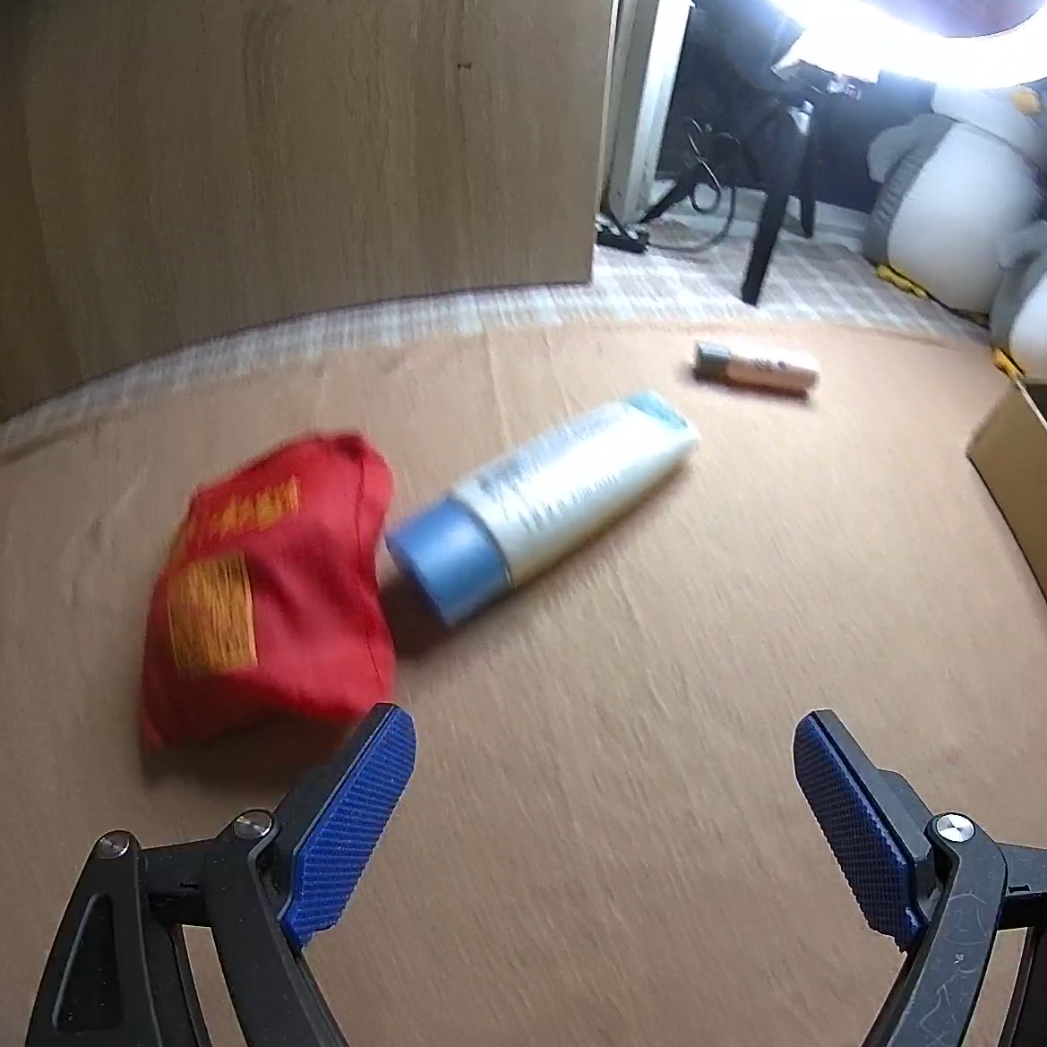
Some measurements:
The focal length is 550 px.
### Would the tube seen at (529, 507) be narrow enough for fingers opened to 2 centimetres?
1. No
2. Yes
1

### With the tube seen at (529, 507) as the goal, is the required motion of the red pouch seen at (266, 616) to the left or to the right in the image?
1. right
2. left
1

